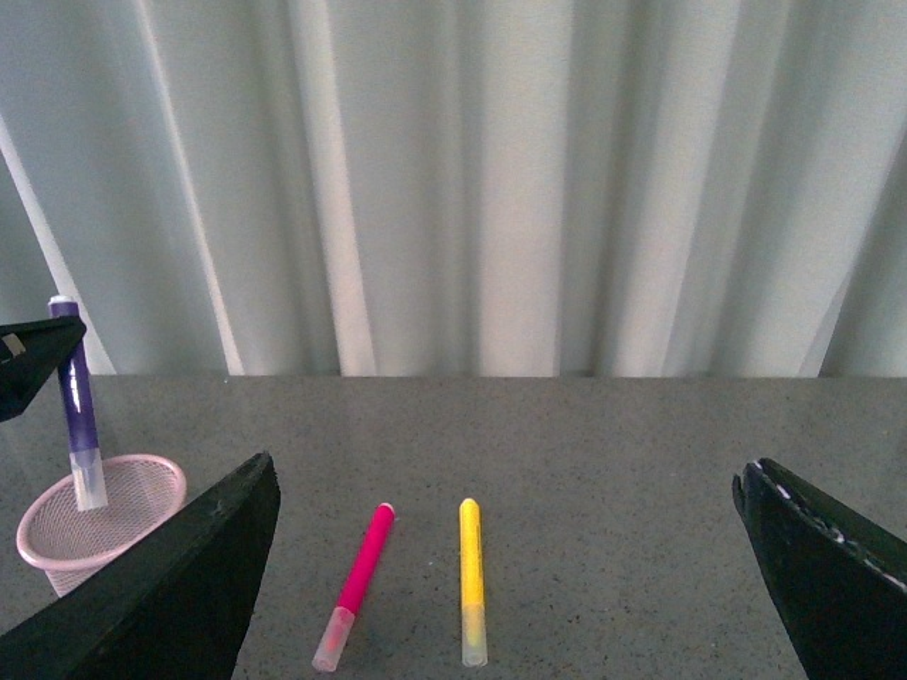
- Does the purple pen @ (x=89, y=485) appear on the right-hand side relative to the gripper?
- No
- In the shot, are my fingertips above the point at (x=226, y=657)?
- Yes
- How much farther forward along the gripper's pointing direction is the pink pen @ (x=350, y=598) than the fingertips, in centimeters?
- 17.1 centimeters
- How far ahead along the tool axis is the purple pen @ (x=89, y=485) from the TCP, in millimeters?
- 181 millimeters
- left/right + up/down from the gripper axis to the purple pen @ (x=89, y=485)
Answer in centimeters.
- Left: 23.5 centimeters and down: 17.9 centimeters
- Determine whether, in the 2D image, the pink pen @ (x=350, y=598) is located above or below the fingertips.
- Below
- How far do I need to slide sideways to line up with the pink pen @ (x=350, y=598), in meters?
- Left: 0.079 meters
